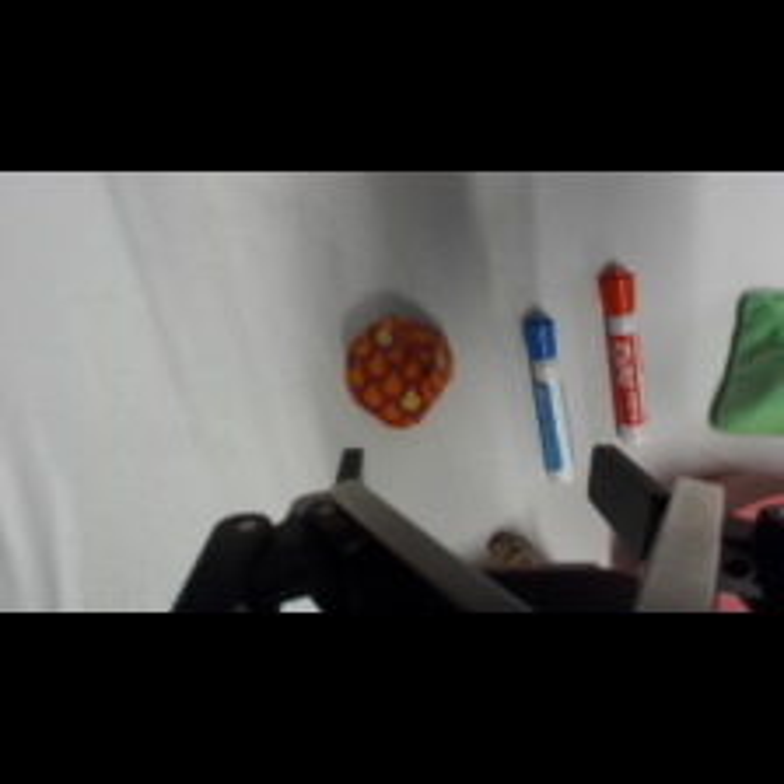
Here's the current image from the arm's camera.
I'm about to grab the red ball at (400, 369). How wide is it? No need to be exact. Answer: 6 cm
Estimate, in the real 3D scene, the distance from the red marker at (621, 348) to the blue marker at (547, 393). No need to be exact. Answer: 5 cm
I want the one farther from the camera, the red ball at (400, 369) or the blue marker at (547, 393). Answer: The blue marker
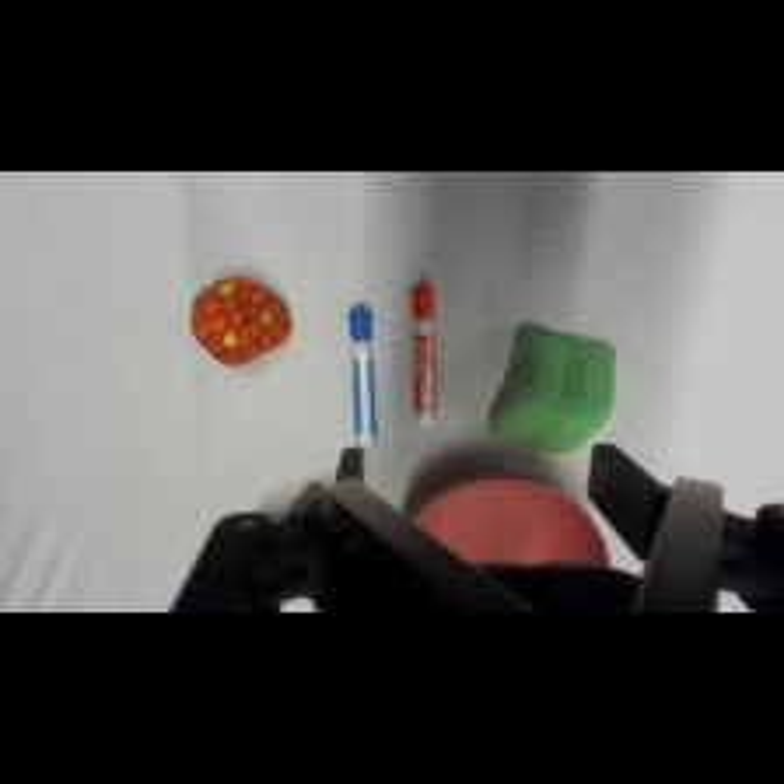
I'm about to grab the ball at (239, 320). How wide is it? No need to be exact. Answer: 7 cm
Estimate, in the real 3D scene, the distance from the ball at (239, 320) to the blue marker at (362, 372). No need to be exact. Answer: 11 cm
I want the one farther from the camera, the block at (554, 386) or the bowl at (509, 526). Answer: The bowl
